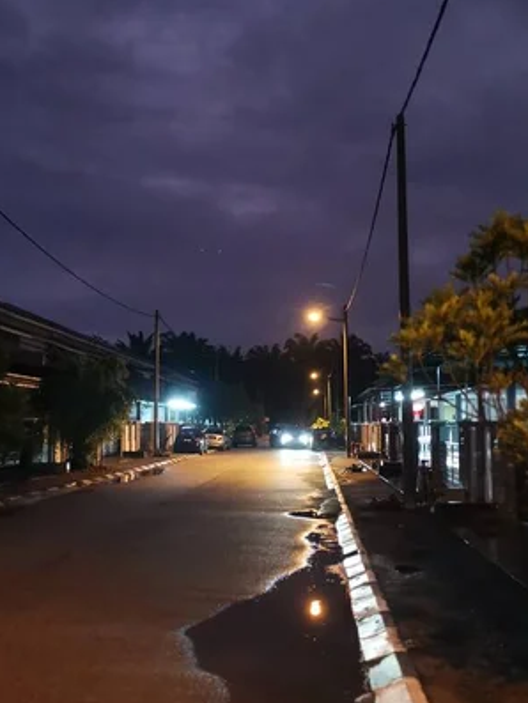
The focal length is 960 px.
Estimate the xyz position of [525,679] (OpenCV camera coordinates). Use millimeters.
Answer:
(1884, 2365, 6943)

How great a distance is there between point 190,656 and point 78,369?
2640 cm

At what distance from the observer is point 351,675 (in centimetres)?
750

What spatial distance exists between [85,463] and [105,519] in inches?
669

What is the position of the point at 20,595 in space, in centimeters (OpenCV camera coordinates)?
(-263, 264, 1035)

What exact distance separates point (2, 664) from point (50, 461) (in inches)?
1149

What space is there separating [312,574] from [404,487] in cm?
884

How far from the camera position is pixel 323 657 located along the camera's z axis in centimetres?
812

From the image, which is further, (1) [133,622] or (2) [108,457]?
(2) [108,457]

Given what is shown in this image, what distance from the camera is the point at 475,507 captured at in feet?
61.2

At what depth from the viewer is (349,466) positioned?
39316mm

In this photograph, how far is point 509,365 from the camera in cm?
686

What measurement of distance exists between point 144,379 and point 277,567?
1925 inches

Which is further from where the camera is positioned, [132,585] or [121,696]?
[132,585]

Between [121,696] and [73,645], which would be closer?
[121,696]

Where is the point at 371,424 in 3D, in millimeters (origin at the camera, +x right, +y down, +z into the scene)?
(5358, 3643, 48190)

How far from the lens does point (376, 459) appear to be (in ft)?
137

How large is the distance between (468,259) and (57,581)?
23.1 feet

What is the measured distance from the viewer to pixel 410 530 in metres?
16.9

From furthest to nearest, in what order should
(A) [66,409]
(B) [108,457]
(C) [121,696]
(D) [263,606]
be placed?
(B) [108,457], (A) [66,409], (D) [263,606], (C) [121,696]

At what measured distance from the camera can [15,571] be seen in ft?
39.7

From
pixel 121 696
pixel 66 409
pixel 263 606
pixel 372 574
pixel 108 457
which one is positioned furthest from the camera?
pixel 108 457

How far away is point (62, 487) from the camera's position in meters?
27.9
